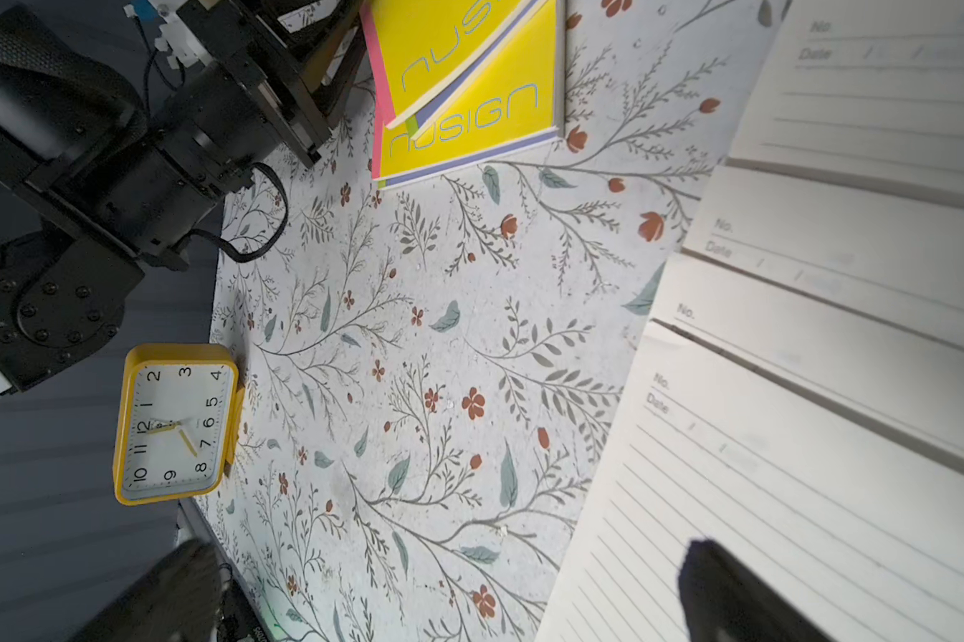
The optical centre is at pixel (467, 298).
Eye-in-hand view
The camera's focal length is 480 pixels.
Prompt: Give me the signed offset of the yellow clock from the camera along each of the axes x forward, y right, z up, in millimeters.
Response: (481, -272, -84)

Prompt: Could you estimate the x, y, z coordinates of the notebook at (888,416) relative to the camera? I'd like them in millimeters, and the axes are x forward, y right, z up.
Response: (141, 127, -35)

